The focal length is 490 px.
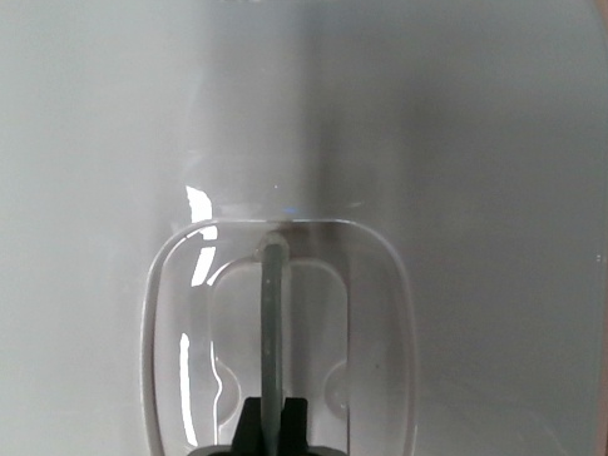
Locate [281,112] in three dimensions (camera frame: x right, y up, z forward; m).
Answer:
(-0.009, 0.047, 0.199)

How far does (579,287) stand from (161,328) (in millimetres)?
181

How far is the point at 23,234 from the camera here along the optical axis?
0.688ft

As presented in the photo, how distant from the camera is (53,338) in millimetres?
217

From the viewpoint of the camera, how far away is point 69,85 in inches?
7.84

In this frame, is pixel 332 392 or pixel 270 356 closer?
pixel 270 356

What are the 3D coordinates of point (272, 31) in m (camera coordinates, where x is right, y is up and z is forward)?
(-0.013, 0.078, 0.195)

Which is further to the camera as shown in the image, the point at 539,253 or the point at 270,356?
the point at 539,253

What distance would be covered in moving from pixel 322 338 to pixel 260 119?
0.10m

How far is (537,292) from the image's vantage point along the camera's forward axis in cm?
20.4

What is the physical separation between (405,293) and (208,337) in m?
0.09

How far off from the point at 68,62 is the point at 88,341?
120 mm

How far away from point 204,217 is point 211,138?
0.03 metres

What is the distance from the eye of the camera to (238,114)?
0.20 meters

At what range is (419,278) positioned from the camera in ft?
0.67

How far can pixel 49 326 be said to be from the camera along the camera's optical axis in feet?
0.71

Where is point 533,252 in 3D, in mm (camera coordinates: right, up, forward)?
(96, -10, 202)

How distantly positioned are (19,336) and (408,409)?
6.94 inches

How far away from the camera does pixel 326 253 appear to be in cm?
20.5

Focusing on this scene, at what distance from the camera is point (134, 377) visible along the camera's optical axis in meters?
0.22
